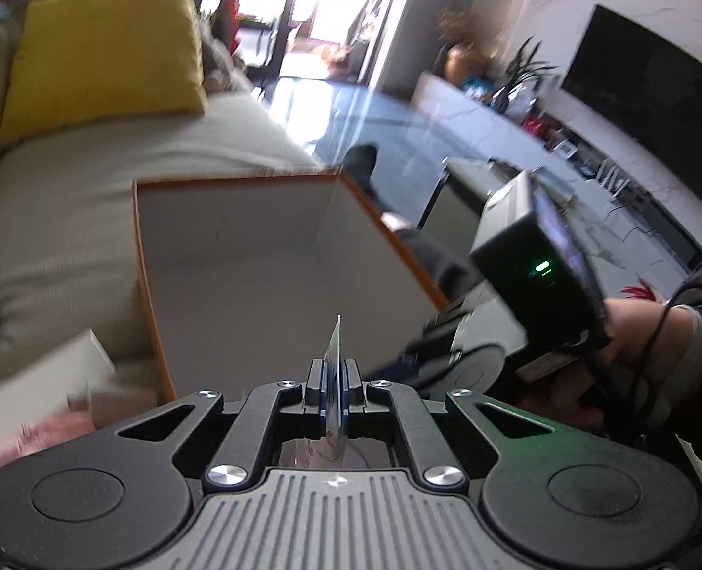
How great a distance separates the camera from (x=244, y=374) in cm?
28.8

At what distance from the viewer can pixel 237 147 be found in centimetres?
54.7

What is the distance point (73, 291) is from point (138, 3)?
64.1cm

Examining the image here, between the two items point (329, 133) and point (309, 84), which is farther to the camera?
point (309, 84)

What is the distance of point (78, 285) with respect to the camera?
28.5cm

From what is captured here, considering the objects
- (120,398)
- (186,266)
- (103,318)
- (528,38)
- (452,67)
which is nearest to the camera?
(120,398)

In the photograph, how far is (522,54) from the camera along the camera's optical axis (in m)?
1.863

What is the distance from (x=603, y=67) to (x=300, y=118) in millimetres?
1755

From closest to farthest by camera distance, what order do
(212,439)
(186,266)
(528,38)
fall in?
(212,439)
(186,266)
(528,38)

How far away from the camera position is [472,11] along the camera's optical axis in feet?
6.708

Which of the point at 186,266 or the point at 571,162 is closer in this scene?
the point at 186,266

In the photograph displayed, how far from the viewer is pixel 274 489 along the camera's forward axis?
5.6 centimetres

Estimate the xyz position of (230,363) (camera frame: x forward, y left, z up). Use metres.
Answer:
(0.290, 0.100, -0.066)

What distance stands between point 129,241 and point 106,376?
173 mm

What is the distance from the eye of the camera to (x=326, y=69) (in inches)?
102.73

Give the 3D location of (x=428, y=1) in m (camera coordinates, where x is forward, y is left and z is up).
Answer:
(2.010, -0.570, 2.027)

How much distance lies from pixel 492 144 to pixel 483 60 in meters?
0.650

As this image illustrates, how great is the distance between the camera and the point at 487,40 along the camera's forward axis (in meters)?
2.035

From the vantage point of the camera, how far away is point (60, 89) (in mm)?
433

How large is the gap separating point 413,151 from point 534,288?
2.001 m

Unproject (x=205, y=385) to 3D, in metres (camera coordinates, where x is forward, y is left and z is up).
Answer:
(0.269, 0.115, -0.081)

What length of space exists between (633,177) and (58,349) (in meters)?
2.303

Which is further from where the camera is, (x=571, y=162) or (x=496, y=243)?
(x=571, y=162)
